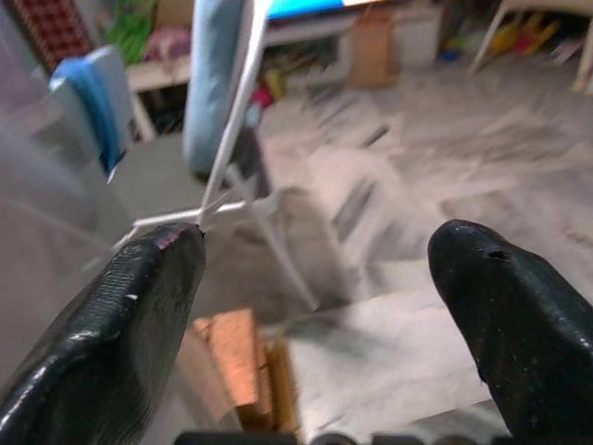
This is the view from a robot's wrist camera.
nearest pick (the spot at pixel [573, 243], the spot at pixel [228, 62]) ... spot at pixel [228, 62]
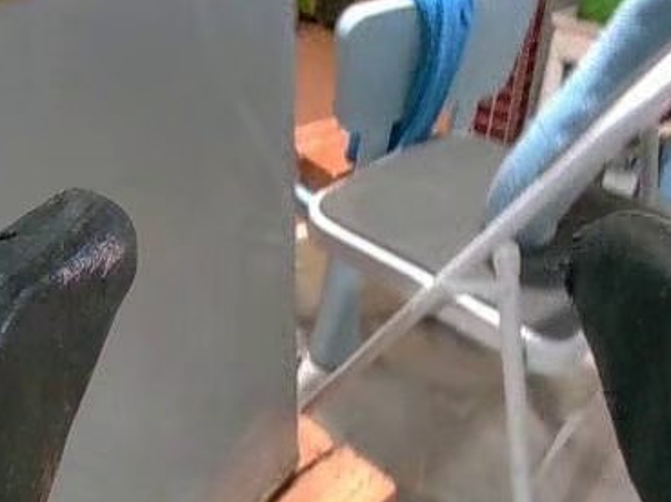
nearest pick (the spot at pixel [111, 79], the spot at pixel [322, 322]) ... spot at pixel [111, 79]
